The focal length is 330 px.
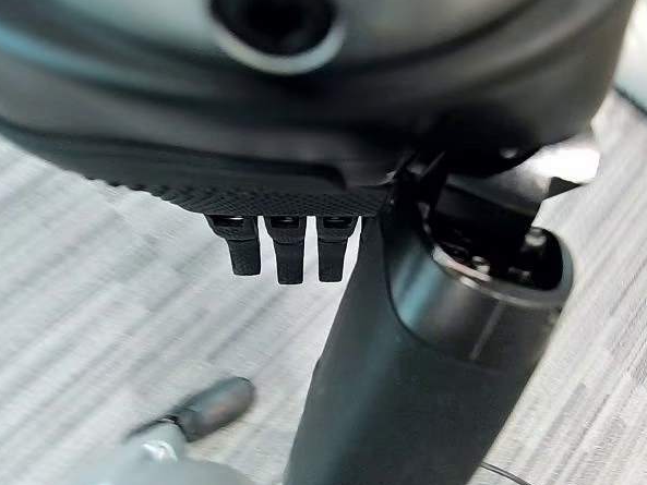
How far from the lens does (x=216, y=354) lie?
574 mm

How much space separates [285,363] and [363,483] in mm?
491

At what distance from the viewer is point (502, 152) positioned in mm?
62

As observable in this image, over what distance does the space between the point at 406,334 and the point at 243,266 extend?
0.392 feet

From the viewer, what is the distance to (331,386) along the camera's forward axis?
0.115 m

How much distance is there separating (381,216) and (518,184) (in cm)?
3.0

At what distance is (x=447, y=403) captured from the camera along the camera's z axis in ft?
0.245

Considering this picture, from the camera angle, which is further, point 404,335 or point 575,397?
point 575,397

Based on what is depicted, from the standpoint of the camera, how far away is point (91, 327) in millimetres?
562

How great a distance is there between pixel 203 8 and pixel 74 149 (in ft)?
0.117

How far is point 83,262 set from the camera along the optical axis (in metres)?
0.579

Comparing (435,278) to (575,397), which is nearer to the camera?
(435,278)

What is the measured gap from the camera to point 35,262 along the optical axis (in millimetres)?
572

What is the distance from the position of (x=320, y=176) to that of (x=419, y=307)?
34mm

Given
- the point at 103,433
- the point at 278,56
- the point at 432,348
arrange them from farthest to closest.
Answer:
the point at 103,433, the point at 432,348, the point at 278,56

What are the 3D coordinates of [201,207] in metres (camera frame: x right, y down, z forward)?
(-0.031, -0.009, 0.086)

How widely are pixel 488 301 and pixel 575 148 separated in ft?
0.119

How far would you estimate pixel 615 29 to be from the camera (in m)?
0.048

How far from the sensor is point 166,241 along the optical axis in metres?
0.596

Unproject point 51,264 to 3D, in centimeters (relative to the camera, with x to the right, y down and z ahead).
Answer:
(-45.2, 3.7, 57.4)

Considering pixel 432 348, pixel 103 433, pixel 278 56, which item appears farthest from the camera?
pixel 103 433

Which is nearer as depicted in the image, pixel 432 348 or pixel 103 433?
pixel 432 348

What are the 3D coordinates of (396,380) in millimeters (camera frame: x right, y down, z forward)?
(17, 33, 77)
